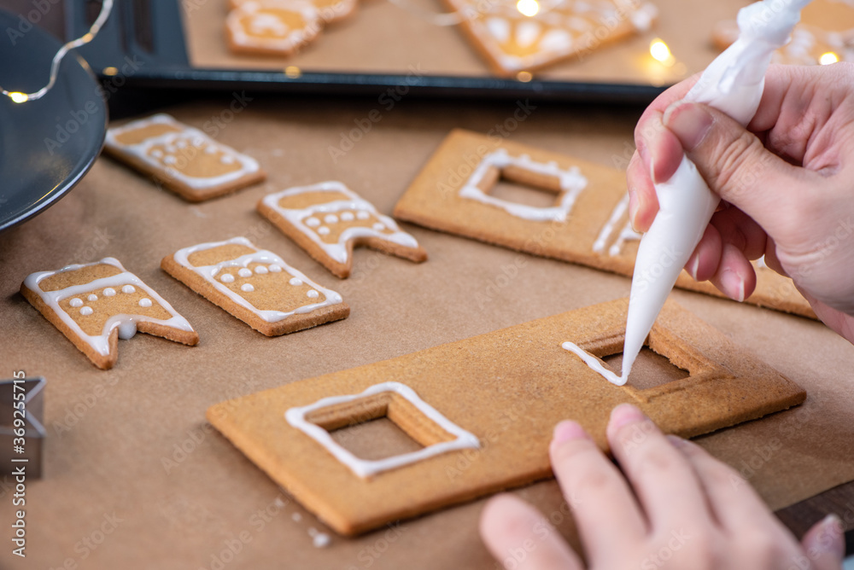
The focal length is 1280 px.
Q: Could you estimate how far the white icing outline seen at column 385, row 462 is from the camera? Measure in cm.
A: The depth is 37.7 cm.
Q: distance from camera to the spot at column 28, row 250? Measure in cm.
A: I'd estimate 47.4 cm.
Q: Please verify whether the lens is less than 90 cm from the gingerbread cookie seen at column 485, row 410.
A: Yes
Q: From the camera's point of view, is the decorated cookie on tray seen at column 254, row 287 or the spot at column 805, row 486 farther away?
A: The decorated cookie on tray seen at column 254, row 287 is further away.
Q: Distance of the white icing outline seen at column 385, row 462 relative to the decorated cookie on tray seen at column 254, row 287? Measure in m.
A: It's about 0.106 m.
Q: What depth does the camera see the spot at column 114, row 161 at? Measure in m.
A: About 0.541 m.
